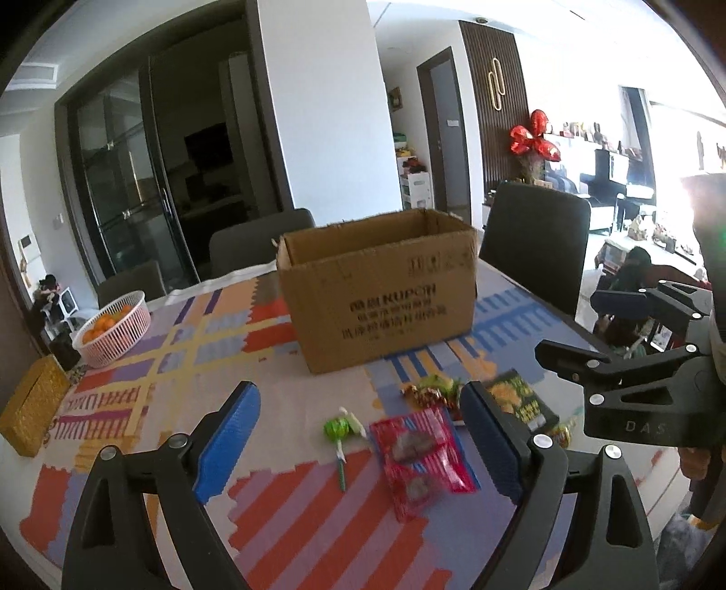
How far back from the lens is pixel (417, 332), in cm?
34.9 cm
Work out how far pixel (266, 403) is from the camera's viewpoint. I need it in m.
0.324 m
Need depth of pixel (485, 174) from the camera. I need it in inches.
87.8 in
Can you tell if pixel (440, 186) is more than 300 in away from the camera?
no
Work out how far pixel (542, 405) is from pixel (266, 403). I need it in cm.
32.0 cm
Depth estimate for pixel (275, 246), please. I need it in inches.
33.5 in
